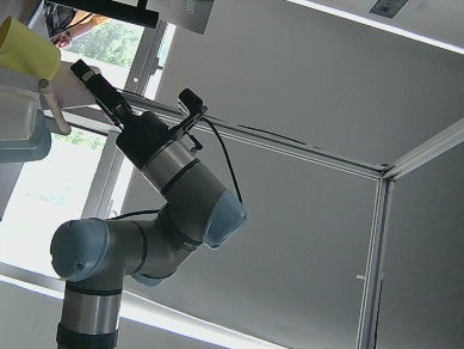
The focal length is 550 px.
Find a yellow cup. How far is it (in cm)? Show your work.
Pixel: (18, 48)
Endpoints: (18, 71), (33, 32)
Apparent size = √((33 - 18)² + (71 - 32)²) = 42 px
Real size ≈ 5.9 cm
Depth = focal length · real size / apparent size = 550 · 5.9 / 42 = 77.3 cm
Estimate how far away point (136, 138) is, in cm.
77.5
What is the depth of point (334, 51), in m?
2.906
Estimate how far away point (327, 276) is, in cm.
251.6
